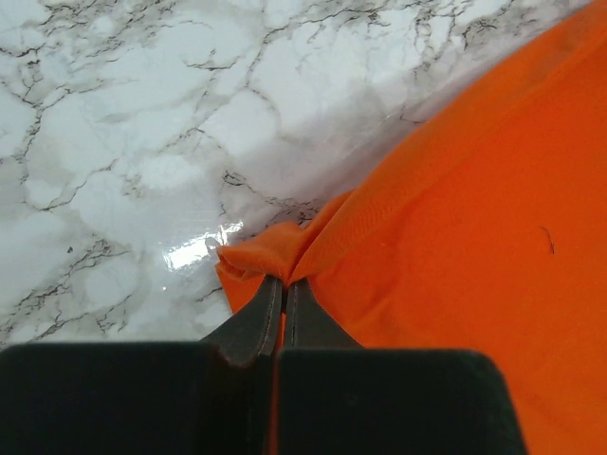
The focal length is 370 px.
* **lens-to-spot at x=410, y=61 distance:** 240 mm
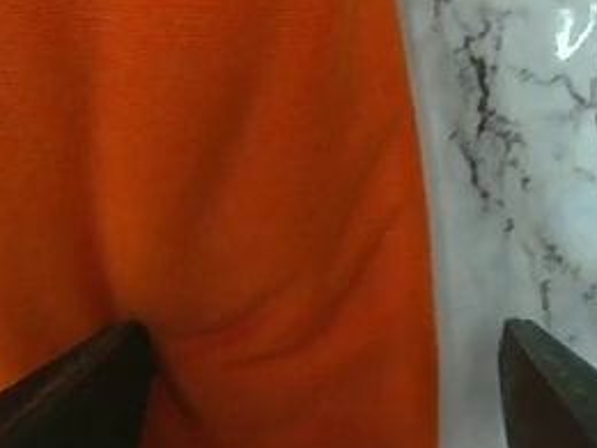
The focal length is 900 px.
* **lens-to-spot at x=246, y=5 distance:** 116 mm
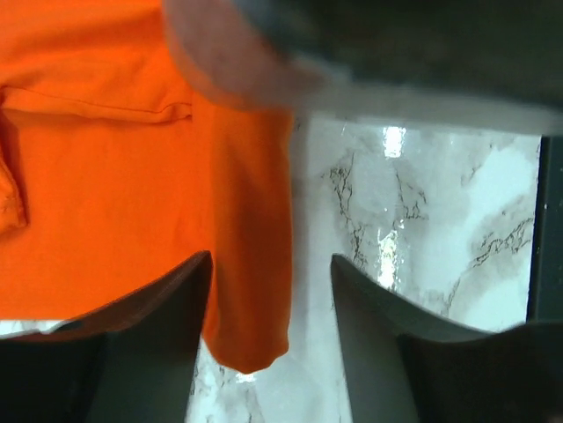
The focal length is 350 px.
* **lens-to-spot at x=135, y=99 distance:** 192 mm
